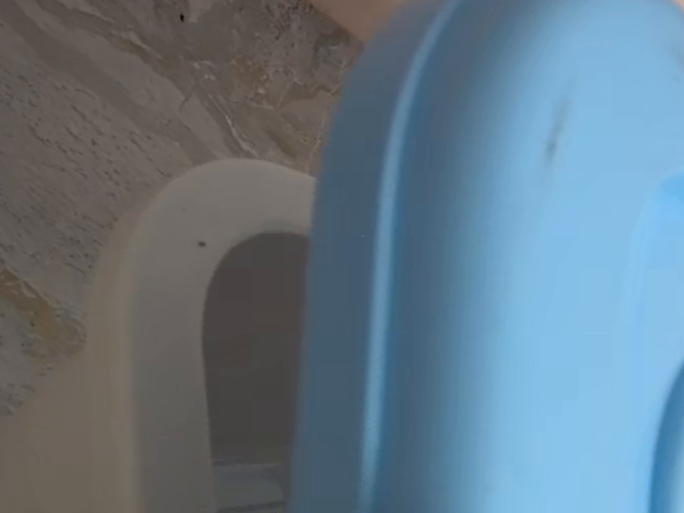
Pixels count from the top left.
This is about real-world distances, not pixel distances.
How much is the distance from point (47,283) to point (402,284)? Approx. 25 cm
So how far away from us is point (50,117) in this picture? Approx. 32 cm
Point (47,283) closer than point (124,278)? Nope
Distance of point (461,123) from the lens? Approx. 6 cm
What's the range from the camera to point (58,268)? Approx. 29 cm
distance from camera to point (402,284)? Approx. 6 cm
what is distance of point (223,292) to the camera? Approx. 12 cm
